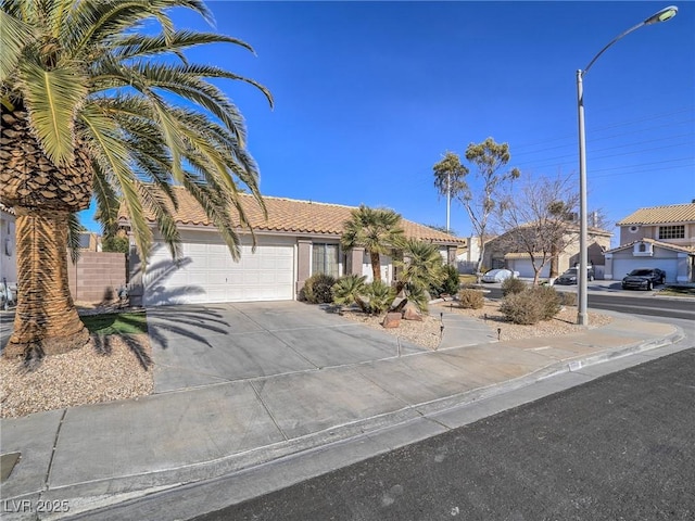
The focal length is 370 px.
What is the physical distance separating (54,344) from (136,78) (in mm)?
4219

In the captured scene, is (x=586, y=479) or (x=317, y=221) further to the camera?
(x=317, y=221)

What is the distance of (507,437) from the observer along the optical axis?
4.30 m

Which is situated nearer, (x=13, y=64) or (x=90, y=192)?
(x=13, y=64)

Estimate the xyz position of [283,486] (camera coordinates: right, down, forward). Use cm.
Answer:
(-58, 206, 340)

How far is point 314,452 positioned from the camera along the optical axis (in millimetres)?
4051

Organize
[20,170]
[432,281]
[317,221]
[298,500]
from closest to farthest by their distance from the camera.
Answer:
1. [298,500]
2. [20,170]
3. [432,281]
4. [317,221]

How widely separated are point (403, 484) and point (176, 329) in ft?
23.2

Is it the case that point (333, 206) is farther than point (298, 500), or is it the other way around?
point (333, 206)

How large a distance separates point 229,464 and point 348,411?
1.67 m

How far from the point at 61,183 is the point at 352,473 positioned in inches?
214

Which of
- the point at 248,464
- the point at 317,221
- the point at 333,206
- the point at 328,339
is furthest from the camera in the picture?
the point at 333,206

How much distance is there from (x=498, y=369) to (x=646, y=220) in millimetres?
42380

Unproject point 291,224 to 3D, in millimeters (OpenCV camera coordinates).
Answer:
(-2266, -1474, 15148)

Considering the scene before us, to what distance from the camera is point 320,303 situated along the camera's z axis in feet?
45.7

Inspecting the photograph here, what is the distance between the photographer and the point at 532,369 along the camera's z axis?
6.85 m

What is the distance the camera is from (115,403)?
484 cm

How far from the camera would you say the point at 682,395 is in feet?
18.9

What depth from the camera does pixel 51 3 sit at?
5.24 m

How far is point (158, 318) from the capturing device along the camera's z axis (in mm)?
9992

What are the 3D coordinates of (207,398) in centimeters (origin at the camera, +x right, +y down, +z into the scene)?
(-191, 190, 512)

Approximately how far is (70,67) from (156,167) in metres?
2.84

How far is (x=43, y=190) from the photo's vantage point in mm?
5199
